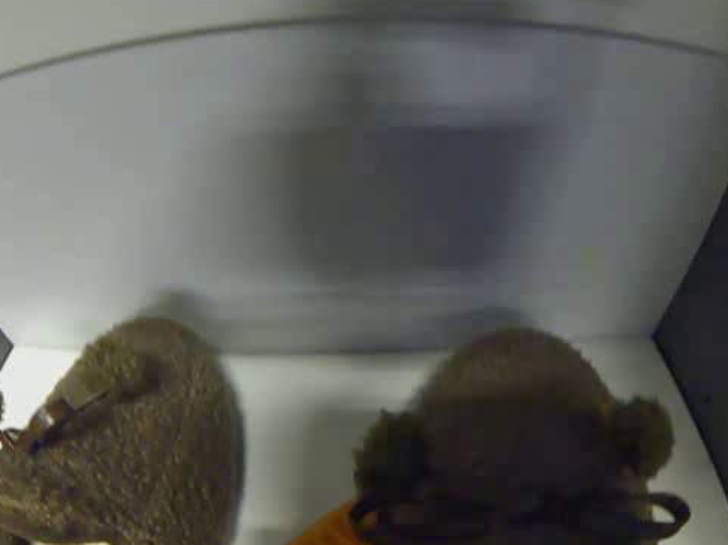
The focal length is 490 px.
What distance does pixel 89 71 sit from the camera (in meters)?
0.123

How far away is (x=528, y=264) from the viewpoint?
183 mm

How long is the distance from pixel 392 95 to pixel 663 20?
88mm

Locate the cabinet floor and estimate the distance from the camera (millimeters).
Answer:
(309, 426), 190 millimeters

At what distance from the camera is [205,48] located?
0.122 m

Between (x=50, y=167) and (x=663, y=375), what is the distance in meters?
0.268

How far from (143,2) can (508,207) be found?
139mm

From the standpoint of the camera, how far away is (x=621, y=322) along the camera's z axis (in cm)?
20.6

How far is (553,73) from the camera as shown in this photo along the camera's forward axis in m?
0.126

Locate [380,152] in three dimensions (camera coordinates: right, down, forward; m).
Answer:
(0.005, -0.042, 0.149)

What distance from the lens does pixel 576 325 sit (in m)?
0.210

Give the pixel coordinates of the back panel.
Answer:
[339,182]

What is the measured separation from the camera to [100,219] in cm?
16.6

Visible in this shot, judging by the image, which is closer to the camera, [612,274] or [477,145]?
[477,145]

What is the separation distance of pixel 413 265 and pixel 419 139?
59mm

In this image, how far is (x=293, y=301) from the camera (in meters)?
0.200

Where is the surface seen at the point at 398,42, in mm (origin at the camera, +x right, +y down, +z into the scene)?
(8, -72, 122)

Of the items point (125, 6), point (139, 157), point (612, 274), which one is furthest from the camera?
point (612, 274)

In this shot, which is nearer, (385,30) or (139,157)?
(385,30)
